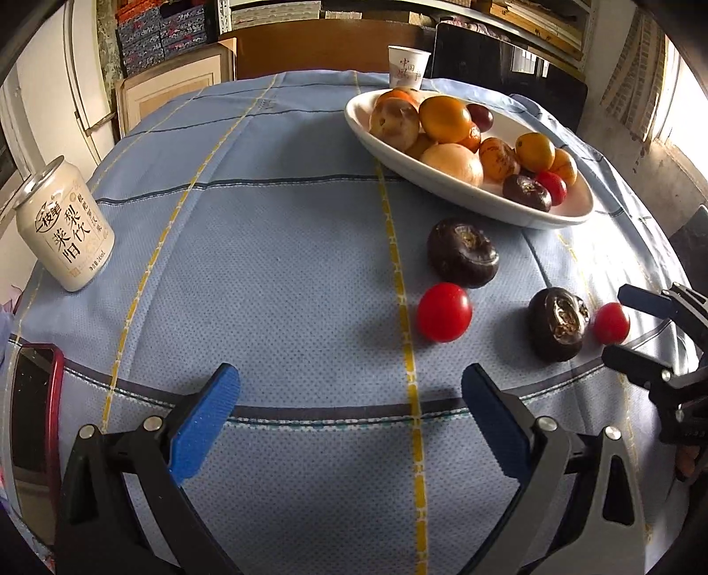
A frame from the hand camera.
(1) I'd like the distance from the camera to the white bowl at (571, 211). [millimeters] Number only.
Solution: 175
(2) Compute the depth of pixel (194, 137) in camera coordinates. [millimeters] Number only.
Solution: 248
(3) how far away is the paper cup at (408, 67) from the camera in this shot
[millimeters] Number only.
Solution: 325
